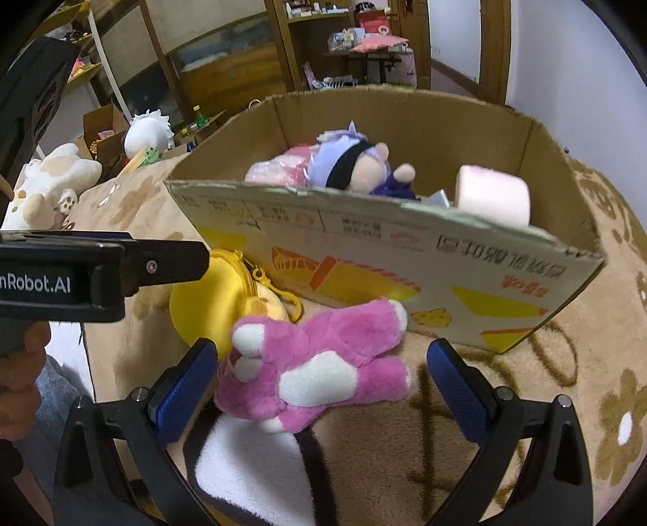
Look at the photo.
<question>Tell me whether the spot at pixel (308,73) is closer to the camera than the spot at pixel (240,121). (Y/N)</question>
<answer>N.</answer>
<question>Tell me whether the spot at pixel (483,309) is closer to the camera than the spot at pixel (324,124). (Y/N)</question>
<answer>Y.</answer>
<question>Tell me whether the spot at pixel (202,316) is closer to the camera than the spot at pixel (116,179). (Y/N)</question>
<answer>Y.</answer>
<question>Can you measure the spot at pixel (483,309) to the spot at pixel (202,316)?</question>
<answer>Approximately 0.169 m.</answer>
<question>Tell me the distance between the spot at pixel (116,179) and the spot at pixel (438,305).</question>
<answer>Approximately 0.783 m.</answer>
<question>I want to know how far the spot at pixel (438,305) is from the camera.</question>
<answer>Approximately 0.119 m.</answer>
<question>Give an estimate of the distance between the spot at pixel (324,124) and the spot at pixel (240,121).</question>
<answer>Approximately 0.079 m.</answer>
